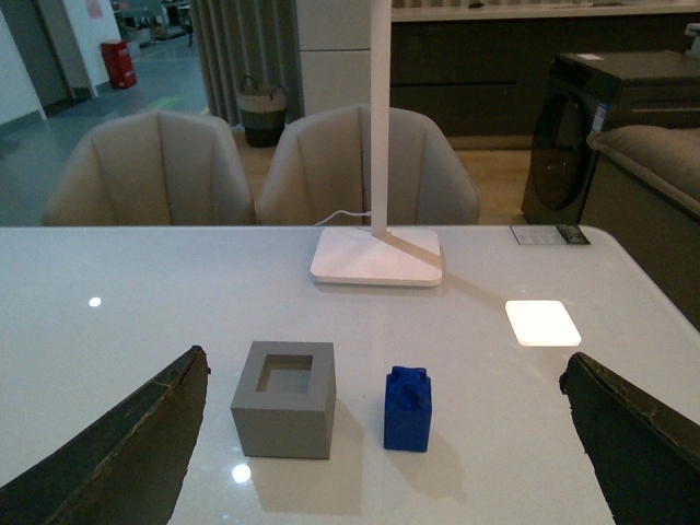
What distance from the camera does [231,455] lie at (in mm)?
442

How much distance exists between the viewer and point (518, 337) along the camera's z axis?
1.938 feet

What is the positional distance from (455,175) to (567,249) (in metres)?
0.28

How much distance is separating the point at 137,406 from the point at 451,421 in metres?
0.45

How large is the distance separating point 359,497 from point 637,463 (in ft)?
1.23

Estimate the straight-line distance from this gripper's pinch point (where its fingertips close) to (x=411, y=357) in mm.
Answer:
476

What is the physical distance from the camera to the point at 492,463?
0.43 m

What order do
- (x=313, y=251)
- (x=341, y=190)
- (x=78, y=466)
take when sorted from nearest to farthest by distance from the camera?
(x=78, y=466) → (x=313, y=251) → (x=341, y=190)

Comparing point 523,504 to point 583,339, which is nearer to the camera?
point 523,504

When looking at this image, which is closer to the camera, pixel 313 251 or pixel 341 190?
pixel 313 251

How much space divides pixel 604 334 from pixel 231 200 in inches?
30.08

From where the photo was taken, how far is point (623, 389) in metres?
0.08

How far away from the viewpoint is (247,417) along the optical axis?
401mm

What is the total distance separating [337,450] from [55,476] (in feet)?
1.37

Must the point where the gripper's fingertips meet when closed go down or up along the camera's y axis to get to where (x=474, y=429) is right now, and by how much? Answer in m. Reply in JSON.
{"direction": "down", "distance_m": 0.151}

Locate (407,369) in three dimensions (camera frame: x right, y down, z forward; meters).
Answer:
(0.056, 0.100, 0.431)

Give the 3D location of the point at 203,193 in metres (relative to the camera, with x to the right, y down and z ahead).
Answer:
(-0.346, -0.177, 1.030)

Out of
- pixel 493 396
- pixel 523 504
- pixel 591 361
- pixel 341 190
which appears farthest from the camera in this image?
pixel 341 190

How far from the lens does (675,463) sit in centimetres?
7.0

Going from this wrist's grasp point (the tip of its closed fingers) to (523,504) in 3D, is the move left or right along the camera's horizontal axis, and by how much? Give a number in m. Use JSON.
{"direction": "right", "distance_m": 0.151}

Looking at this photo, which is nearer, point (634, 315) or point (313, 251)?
point (634, 315)

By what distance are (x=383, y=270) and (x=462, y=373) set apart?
0.22m

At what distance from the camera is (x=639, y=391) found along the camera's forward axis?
0.279 feet

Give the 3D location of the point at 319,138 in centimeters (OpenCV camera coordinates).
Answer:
(-6.6, -28.1, 94.6)

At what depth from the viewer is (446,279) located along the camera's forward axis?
2.333ft

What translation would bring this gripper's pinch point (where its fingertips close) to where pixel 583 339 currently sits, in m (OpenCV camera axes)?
(0.308, 0.075, 0.485)

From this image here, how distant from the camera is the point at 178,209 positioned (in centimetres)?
106.5
